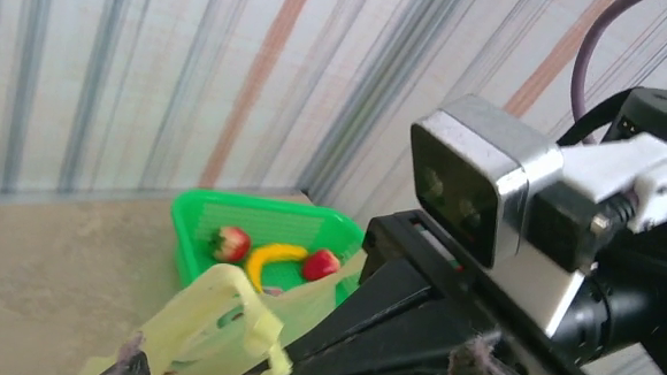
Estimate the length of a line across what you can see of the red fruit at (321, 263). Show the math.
True span ≈ 6.6 cm
Edges: (302, 271), (336, 257)
Apparent span = √((336 − 302)² + (271 − 257)²) = 37 px
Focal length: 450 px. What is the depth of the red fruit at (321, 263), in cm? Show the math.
Distance = focal length × true span ÷ apparent span = 450 × 6.6 ÷ 37 = 80.3 cm
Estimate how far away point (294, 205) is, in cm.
80.1
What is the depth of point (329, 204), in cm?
108.1
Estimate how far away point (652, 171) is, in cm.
11.8
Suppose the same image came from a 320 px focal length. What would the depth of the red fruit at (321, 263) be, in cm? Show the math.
Distance = focal length × true span ÷ apparent span = 320 × 6.6 ÷ 37 = 57.1 cm
